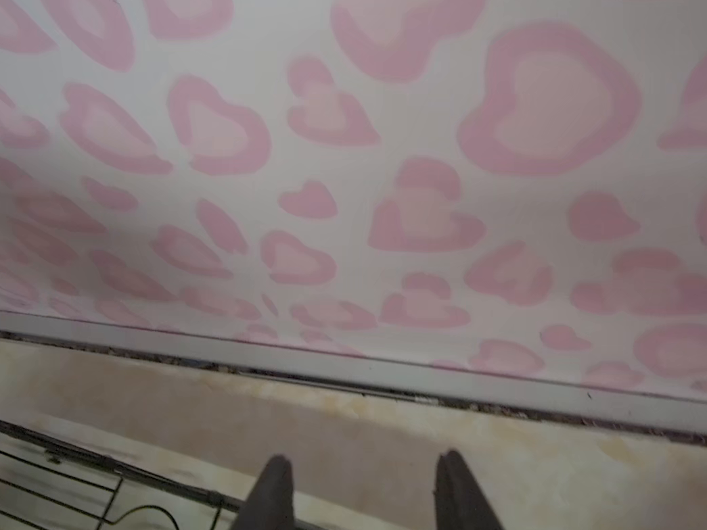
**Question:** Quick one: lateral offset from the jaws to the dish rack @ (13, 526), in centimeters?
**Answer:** left: 28.4 cm

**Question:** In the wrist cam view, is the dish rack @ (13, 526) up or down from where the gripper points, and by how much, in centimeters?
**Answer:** down: 28.7 cm

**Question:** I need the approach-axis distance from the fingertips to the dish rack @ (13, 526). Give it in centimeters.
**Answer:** 16.3 cm

